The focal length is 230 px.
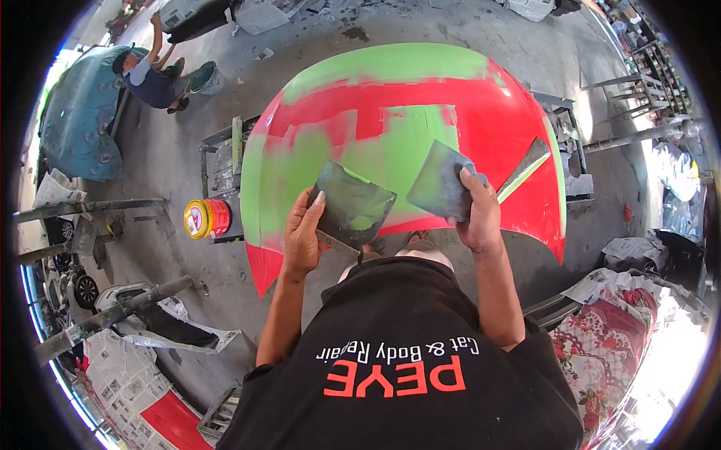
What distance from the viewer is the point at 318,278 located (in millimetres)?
1514

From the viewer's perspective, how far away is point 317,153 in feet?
2.184

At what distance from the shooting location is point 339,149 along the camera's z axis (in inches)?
25.80

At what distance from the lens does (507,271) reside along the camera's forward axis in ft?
1.106

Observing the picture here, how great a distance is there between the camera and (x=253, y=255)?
815 mm

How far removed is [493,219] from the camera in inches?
11.98

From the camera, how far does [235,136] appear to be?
780mm

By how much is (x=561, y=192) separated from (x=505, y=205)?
0.454 meters

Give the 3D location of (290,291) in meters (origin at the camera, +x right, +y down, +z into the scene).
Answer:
(-0.124, 0.099, 0.347)

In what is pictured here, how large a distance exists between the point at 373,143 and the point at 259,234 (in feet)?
1.658

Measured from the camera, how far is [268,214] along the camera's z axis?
29.37 inches

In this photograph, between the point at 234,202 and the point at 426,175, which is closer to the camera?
the point at 426,175

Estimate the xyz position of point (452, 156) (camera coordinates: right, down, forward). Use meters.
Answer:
(0.124, -0.107, 0.308)

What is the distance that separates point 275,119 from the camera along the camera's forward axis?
2.177 ft

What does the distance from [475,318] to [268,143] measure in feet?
2.505

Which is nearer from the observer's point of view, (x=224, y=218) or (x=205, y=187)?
(x=224, y=218)

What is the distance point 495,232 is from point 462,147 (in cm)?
39.7

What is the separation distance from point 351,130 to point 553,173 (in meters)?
0.764

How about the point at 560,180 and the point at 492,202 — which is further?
the point at 560,180

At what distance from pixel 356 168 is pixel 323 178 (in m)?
0.341

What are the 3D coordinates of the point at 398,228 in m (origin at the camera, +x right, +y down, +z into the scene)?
(0.081, -0.003, 0.606)

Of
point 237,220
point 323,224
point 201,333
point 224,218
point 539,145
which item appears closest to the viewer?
point 323,224

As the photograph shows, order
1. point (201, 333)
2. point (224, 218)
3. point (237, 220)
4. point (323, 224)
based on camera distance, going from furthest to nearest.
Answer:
point (201, 333) > point (237, 220) > point (224, 218) > point (323, 224)
